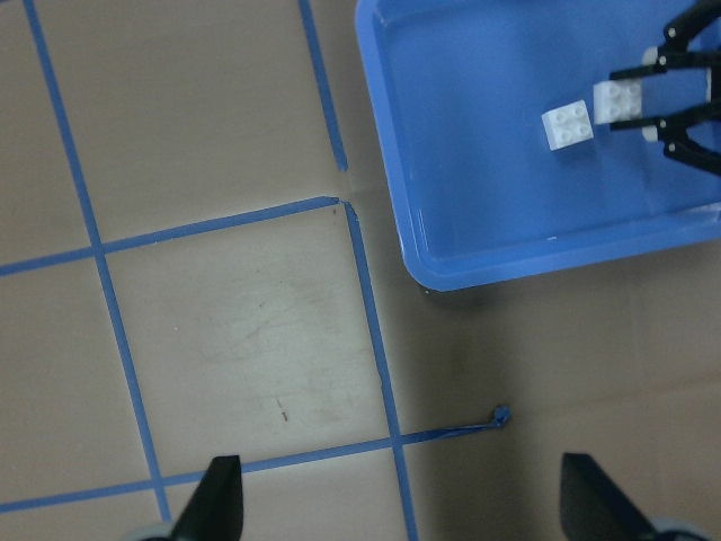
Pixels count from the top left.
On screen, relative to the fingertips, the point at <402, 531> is lower.
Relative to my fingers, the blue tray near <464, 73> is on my right.
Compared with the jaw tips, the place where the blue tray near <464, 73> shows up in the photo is higher.
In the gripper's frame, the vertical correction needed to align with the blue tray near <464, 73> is 19.8 cm up.
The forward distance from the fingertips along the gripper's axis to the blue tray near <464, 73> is 32.7 cm.
